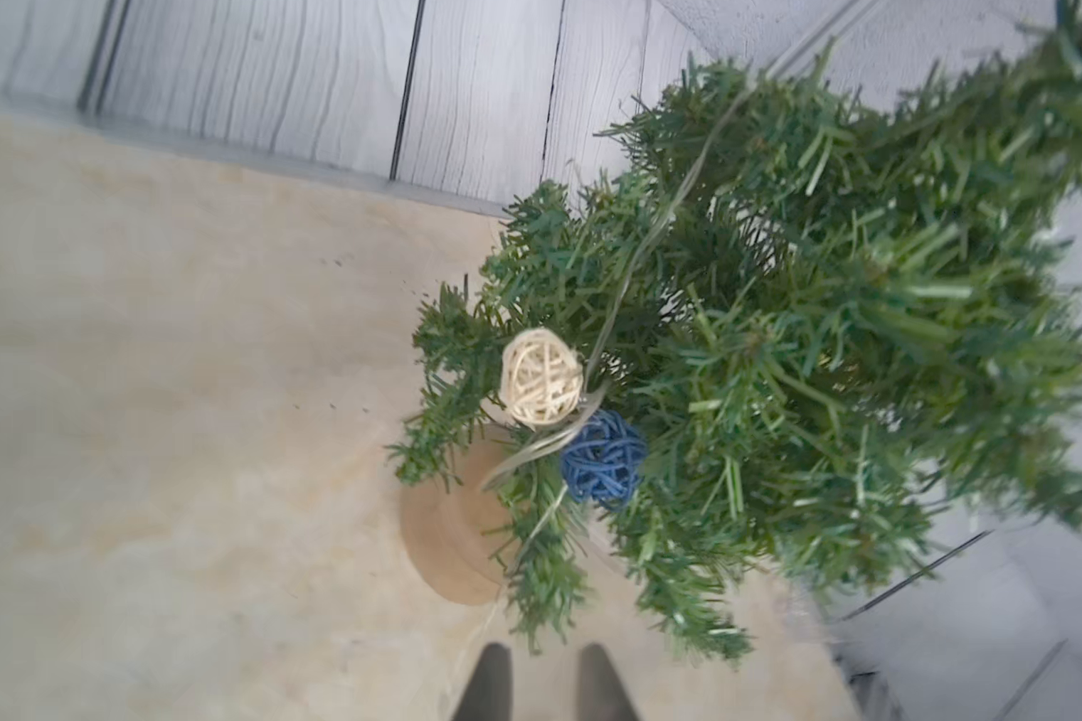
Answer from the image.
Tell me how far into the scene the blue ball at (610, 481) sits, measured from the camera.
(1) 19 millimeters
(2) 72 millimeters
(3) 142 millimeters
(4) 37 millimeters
(3) 142 millimeters
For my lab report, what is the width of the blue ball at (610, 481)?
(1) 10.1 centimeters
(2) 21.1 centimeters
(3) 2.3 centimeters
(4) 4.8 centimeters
(3) 2.3 centimeters
